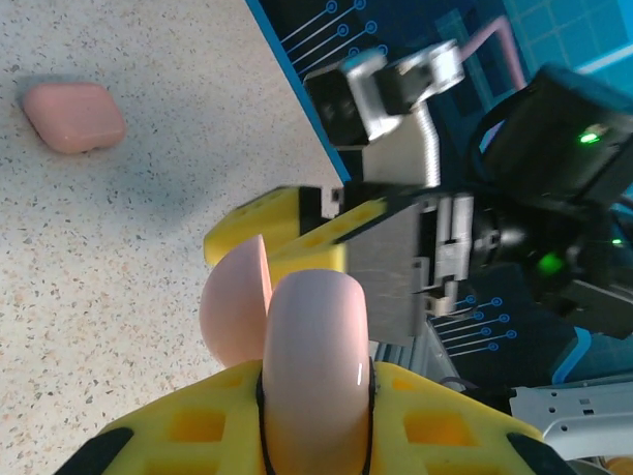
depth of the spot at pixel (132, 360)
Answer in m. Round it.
Approximately 0.25 m.
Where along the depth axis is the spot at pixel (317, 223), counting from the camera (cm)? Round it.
Approximately 23 cm.
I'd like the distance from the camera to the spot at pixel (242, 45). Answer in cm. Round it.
Approximately 52 cm.
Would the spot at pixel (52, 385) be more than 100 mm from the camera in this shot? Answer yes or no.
Yes.
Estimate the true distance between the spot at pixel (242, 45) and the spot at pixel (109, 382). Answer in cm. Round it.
Approximately 44 cm.
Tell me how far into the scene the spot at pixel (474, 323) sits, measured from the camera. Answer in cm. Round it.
Approximately 75 cm.
